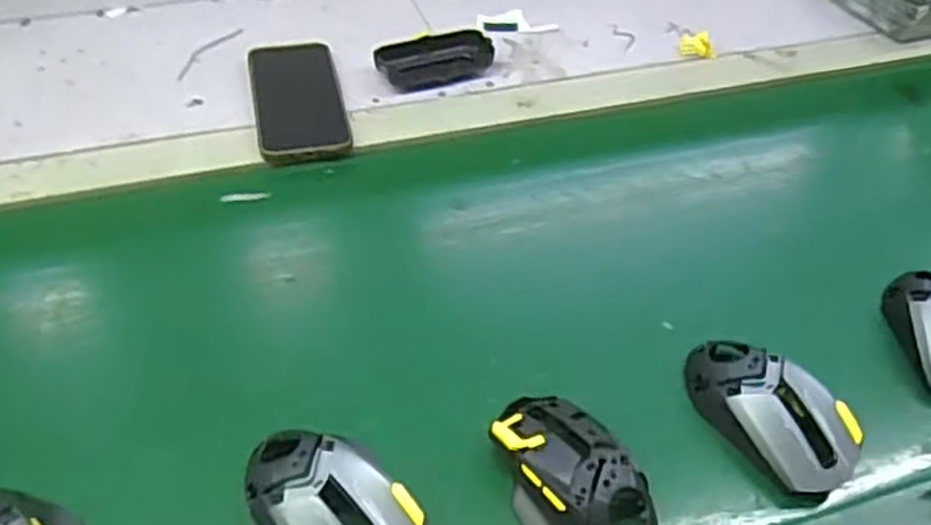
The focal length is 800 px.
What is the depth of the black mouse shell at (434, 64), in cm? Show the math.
Opposite edges: (379, 72), (493, 46)
True size across the line of sight: about 11.1 cm
Apparent size = sqrt((493 - 379)^2 + (72 - 46)^2) = 117 px
Distance from the camera = focal length * true size / apparent size = 800 * 11.1 / 117 = 75.9 cm
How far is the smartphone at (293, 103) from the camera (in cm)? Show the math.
Opposite edges: (293, 44), (308, 161)
True size across the line of sight: about 10.6 cm
Apparent size = sqrt((308 - 293)^2 + (161 - 44)^2) = 118 px
Distance from the camera = focal length * true size / apparent size = 800 * 10.6 / 118 = 71.9 cm
